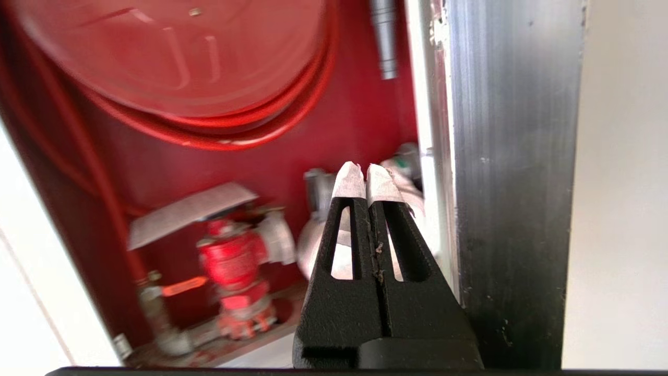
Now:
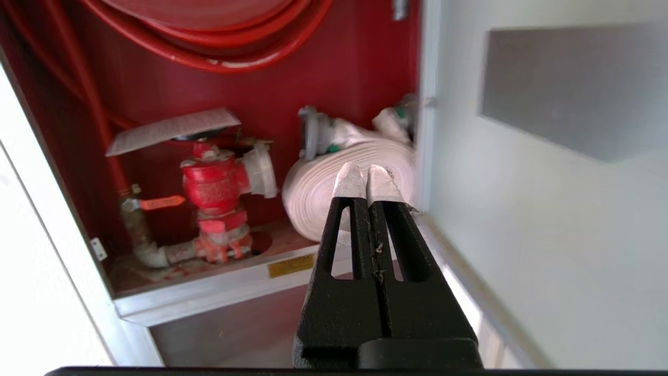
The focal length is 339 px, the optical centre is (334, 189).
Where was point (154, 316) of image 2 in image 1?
out of view
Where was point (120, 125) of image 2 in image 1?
[135, 214]
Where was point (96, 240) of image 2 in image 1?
[121, 336]
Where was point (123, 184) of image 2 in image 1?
[142, 272]
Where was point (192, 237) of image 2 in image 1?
[214, 316]
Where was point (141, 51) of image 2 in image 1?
[150, 140]
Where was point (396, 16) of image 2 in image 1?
[386, 76]
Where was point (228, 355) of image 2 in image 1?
out of view
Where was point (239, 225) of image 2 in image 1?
[261, 296]
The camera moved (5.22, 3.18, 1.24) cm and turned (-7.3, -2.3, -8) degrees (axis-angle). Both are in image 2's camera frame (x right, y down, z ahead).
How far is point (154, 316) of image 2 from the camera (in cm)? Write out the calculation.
Same point in image 1: out of view, so can't triangulate
Depth ≈ 62.1 cm
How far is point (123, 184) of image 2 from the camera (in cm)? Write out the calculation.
Same point in image 1: (142, 272)
Lens distortion: small
Corrected for the turn = (142, 272) rotated by (7.3, 2.3, 8) degrees = (156, 201)
Parallax in x = 156 − 123 = 33 px
Pixels from centre = 156 − 334 = -178 px
Depth = (focal length × move right − pixels from centre × move ahead) / parallax = (339 × 5.22 − (-178) × 1.24) / 33 = (1769.58 − (-220.72)) / 33 = 1990.3 / 33 = 60.3 cm
